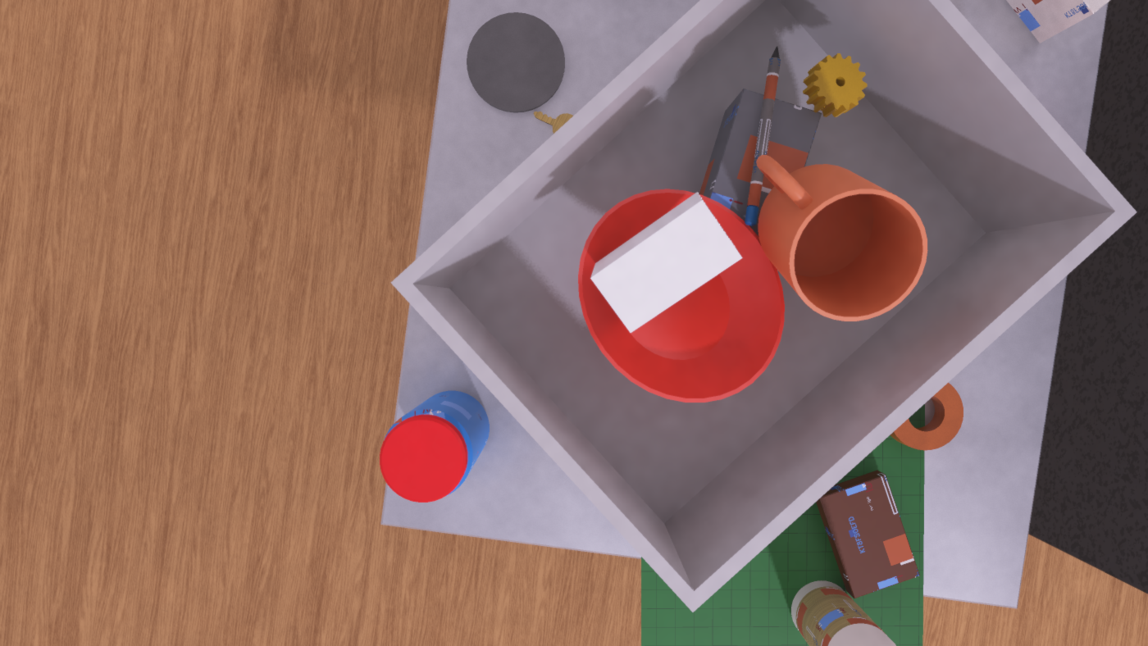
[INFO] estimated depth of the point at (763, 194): 63 centimetres
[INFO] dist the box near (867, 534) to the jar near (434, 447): 39 centimetres
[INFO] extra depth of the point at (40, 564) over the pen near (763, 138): 71 centimetres
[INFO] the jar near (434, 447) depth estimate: 56 centimetres
